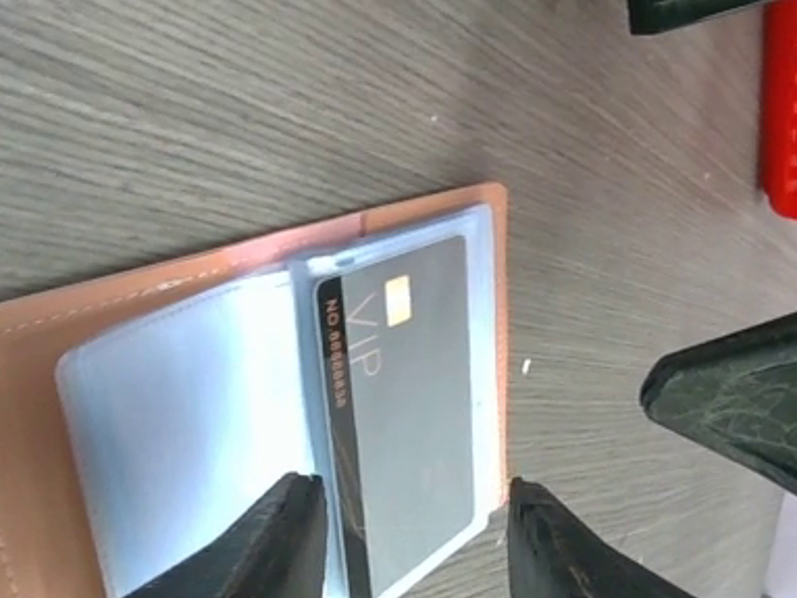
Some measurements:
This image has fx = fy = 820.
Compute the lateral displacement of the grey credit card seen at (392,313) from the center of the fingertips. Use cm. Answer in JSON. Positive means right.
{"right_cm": -0.6}

